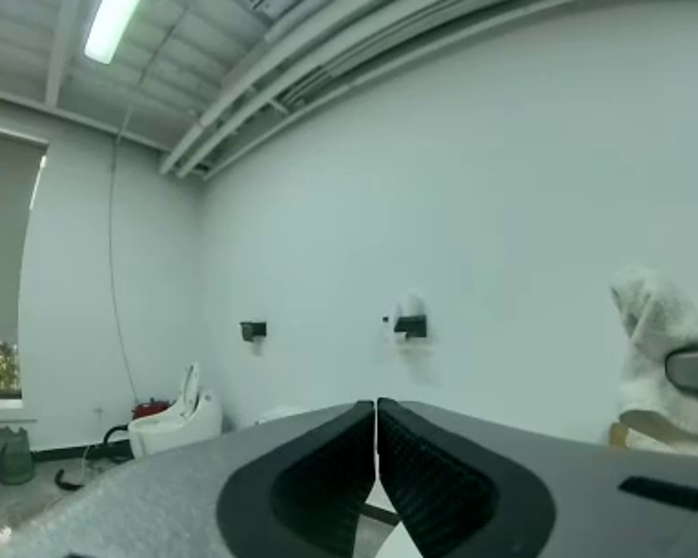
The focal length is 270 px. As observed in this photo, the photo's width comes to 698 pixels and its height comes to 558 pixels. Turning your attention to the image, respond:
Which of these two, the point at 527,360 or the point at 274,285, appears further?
the point at 274,285

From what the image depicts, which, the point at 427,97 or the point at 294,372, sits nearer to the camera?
the point at 427,97

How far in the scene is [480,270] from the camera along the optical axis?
1.042 m

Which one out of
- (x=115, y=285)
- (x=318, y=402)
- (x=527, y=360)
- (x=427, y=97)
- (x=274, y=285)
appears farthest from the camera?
(x=115, y=285)

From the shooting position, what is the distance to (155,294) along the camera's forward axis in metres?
2.185

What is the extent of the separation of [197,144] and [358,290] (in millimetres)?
1984

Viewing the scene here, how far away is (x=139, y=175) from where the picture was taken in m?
2.128

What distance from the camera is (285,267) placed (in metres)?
1.727

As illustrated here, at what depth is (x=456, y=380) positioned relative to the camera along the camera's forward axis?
1069 millimetres

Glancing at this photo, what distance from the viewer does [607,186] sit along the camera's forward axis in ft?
2.470

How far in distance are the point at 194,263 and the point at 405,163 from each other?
218.3 cm

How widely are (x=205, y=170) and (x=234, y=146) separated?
19.21 inches

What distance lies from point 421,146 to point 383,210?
0.369 meters

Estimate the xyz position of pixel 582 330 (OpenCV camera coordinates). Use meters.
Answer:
(0.838, 0.199, 0.802)

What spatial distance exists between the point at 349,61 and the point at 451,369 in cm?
175.9

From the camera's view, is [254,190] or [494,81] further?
[254,190]

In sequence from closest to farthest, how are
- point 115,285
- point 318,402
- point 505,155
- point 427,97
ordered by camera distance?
point 505,155 → point 427,97 → point 318,402 → point 115,285

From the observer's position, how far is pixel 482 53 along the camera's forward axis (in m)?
1.043

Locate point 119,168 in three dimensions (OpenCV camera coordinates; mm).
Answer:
(-2083, -963, 1984)

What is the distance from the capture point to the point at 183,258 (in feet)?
7.899

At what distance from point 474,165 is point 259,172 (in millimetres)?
1593

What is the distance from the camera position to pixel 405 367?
1.209 metres

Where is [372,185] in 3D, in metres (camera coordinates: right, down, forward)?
(0.121, -0.488, 1.375)
